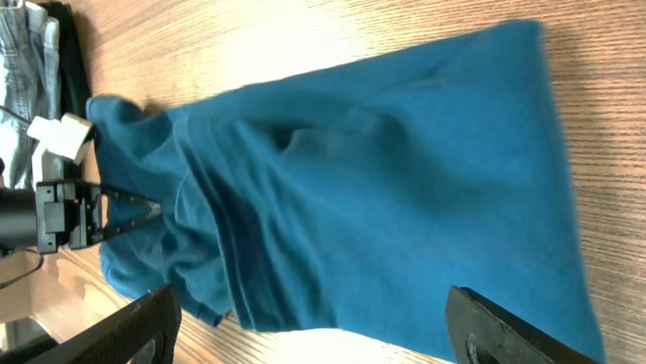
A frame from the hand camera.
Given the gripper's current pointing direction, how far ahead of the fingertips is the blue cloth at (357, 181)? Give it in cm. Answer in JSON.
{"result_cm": 11.6}
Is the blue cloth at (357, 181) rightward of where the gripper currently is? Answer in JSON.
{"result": true}
